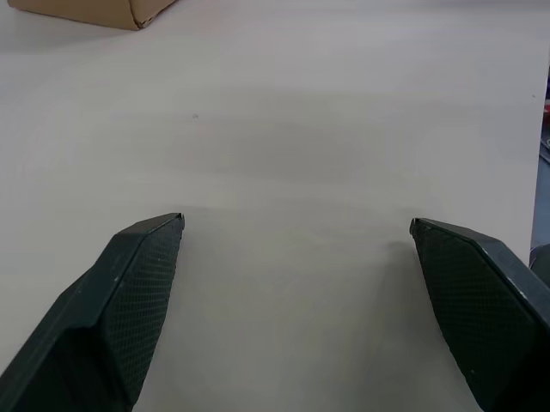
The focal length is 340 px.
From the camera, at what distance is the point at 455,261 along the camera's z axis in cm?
7.6

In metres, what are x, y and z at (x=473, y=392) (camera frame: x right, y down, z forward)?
(0.041, 0.038, 0.068)

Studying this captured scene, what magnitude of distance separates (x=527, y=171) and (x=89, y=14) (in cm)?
24.0

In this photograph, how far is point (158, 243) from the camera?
79mm

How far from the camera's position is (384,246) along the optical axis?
0.104 metres

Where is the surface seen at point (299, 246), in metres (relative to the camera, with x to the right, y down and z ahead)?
(0.008, 0.012, 0.103)

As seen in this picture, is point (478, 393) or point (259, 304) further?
point (259, 304)

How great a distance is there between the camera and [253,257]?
10.1 cm

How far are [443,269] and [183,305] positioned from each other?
6.8 centimetres

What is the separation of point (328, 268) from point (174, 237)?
0.045 metres

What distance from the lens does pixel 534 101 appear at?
155 millimetres

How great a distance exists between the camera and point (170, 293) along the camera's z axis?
3.69 inches

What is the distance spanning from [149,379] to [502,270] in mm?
81

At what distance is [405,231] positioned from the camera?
106 mm

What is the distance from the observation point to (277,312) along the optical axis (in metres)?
0.092

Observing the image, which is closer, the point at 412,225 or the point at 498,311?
the point at 498,311

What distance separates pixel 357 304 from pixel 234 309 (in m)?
0.034

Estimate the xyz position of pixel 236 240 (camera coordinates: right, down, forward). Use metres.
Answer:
(-0.011, 0.011, 0.104)

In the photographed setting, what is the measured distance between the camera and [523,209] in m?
0.113
